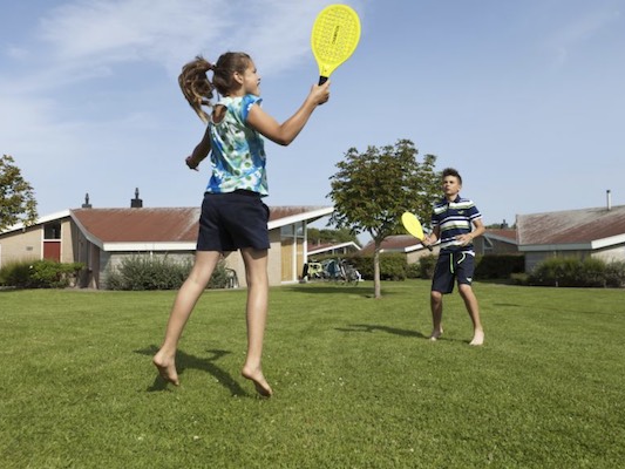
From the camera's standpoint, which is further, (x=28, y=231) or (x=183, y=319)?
(x=28, y=231)

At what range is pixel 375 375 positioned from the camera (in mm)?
3823

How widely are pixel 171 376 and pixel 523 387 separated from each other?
2.30m

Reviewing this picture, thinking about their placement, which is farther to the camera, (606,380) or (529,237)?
(529,237)

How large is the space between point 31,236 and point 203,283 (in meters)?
30.8

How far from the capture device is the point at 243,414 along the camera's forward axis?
2.86 m

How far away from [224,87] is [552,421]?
9.06 feet

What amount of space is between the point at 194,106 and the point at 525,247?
3060cm

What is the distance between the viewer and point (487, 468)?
2.19m

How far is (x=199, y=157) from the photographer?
3.70m

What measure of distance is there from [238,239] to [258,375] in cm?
83

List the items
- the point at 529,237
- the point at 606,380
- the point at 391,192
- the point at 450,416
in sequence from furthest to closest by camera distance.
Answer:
the point at 529,237 → the point at 391,192 → the point at 606,380 → the point at 450,416

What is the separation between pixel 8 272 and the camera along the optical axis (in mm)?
25582

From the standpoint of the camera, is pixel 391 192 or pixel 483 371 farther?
pixel 391 192

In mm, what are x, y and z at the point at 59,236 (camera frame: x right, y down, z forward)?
(-14735, 101, 30644)

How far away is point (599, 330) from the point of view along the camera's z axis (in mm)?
7229

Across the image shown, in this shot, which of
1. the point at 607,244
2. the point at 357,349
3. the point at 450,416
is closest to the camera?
the point at 450,416

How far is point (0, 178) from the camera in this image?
17.9 metres

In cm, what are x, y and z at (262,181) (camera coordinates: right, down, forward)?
(-32, -34, 331)

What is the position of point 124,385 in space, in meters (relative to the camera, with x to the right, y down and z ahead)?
(-1.23, 0.99, 3.45)

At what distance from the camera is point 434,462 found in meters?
2.25

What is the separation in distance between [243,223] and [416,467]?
1679 millimetres

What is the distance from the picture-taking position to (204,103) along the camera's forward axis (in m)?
3.47
